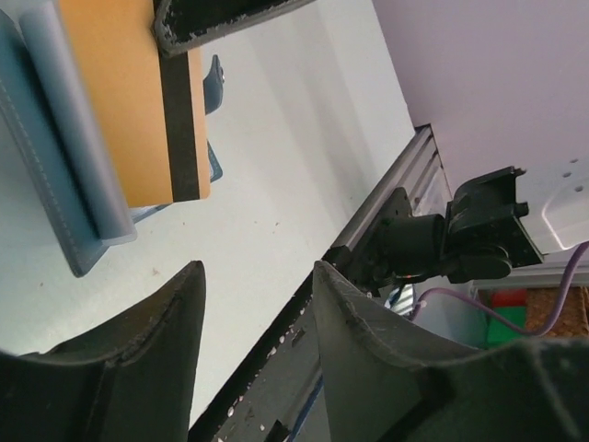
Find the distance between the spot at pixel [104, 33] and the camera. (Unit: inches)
Roughly 6 inches
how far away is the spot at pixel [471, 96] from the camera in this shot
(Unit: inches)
Roughly 25 inches
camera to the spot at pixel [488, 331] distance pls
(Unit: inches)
Roughly 30 inches
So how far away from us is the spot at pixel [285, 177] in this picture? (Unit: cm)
Roughly 33 centimetres
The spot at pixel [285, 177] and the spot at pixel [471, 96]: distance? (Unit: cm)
Roughly 44 centimetres
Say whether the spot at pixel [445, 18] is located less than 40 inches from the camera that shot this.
Yes
